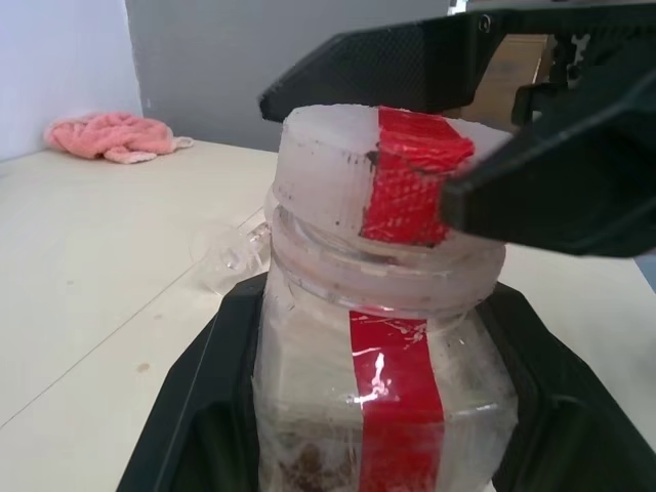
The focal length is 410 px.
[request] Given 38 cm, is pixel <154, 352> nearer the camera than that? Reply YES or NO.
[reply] YES
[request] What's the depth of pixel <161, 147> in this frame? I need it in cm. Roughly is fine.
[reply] about 64 cm
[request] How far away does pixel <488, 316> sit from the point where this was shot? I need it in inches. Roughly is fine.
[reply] about 3 in
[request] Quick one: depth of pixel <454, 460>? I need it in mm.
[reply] about 61 mm
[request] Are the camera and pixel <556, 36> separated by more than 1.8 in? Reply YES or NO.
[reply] YES
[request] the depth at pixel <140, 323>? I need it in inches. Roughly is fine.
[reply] about 11 in
